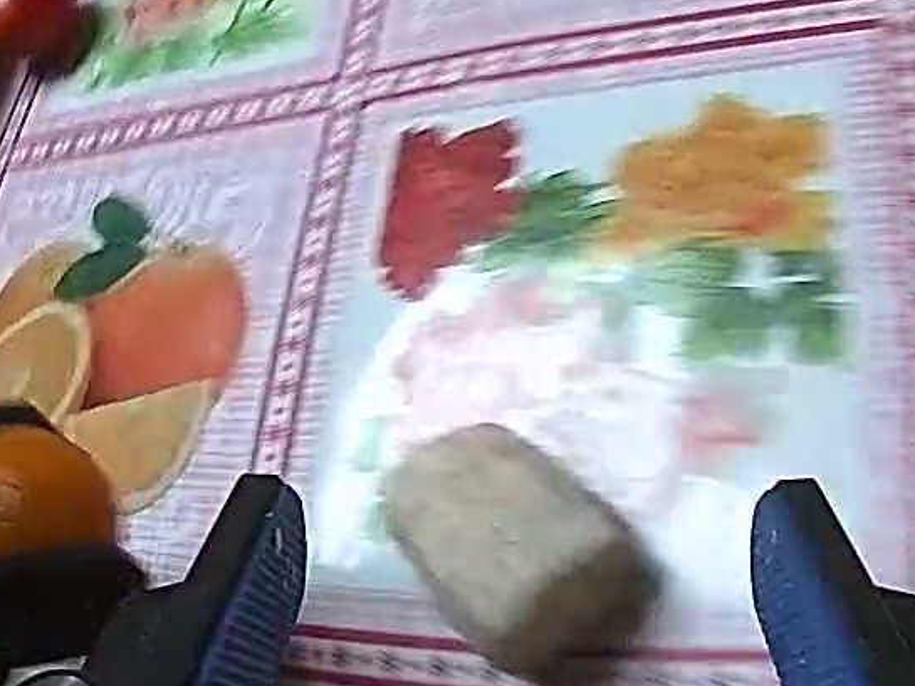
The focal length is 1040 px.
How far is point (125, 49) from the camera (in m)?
0.281
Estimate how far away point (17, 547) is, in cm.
13.2
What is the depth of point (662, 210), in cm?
19.0
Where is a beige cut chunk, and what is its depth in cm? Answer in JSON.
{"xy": [536, 574], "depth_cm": 14.0}
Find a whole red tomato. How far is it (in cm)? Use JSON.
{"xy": [32, 5], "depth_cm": 27.7}
